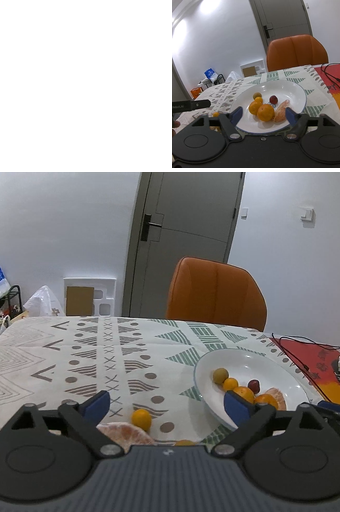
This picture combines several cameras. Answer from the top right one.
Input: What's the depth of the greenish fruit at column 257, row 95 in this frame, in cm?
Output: 30.7 centimeters
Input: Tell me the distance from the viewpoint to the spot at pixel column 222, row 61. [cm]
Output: 186.4 centimeters
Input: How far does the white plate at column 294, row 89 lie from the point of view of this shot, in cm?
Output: 25.9 centimeters
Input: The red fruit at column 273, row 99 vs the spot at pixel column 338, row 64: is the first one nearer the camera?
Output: yes
